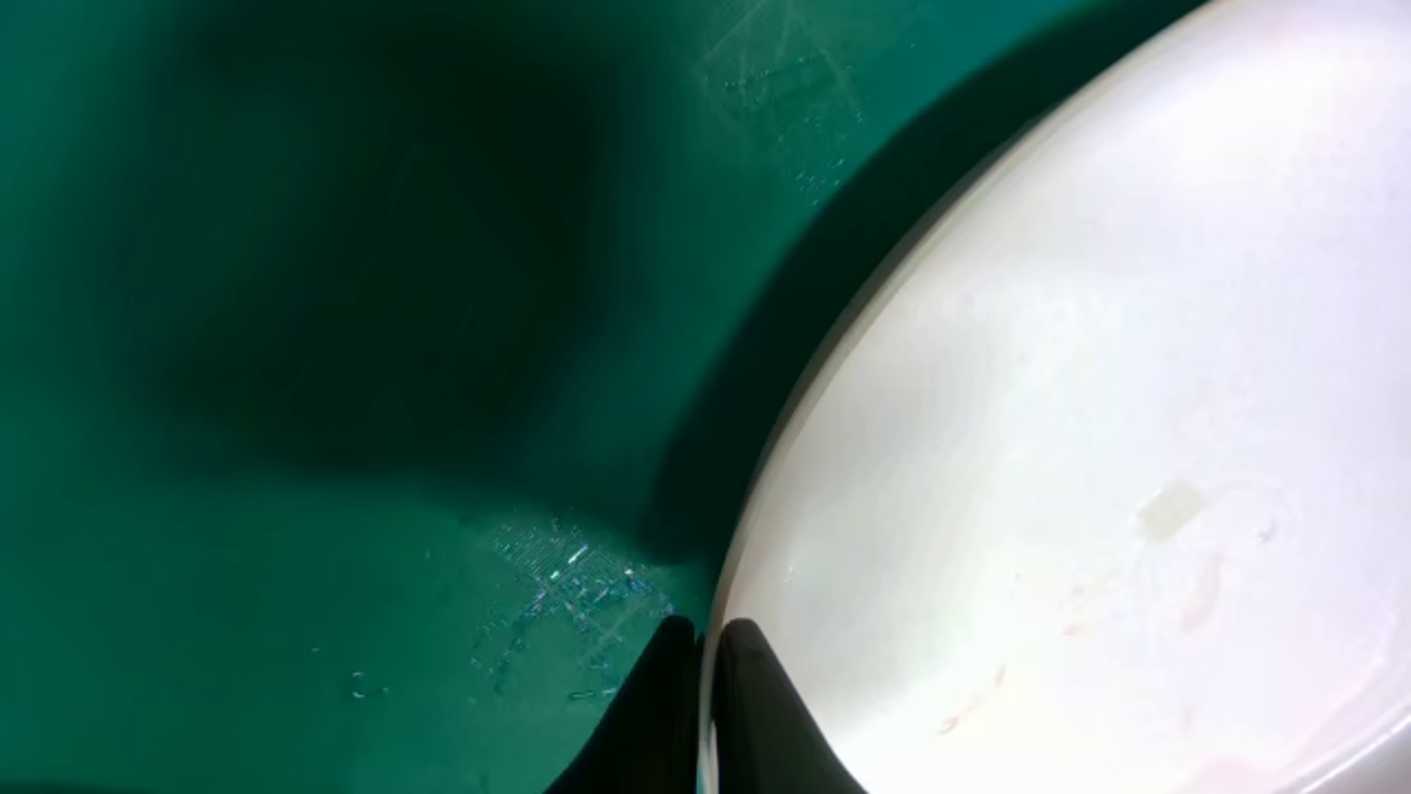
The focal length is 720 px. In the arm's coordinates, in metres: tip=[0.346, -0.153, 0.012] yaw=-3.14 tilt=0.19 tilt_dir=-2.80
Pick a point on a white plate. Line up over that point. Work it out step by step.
White plate: pixel (1083, 442)
Where the gripper would land: (686, 581)
Gap right in the picture: about 0.065 m
Gap up in the picture: about 0.018 m
Picture right, in the arm's axes = (cos(yaw), sin(yaw)) = (cos(-3.14), sin(-3.14)) = (-1.000, -0.002)
Picture up, in the arm's axes = (-sin(yaw), cos(yaw)) = (0.002, -1.000)
Move = gap right * picture right + gap up * picture up = 0.065 * (-1.000, -0.002) + 0.018 * (0.002, -1.000) = (-0.065, -0.018) m
Target = tip + move = (0.346, -0.153) + (-0.065, -0.018) = (0.281, -0.171) m
Distance to move = sqrt((-0.065)^2 + (-0.018)^2) = 0.067 m
Lined up before moving (within 0.02 m)? 0.067 >= 0.02, so no
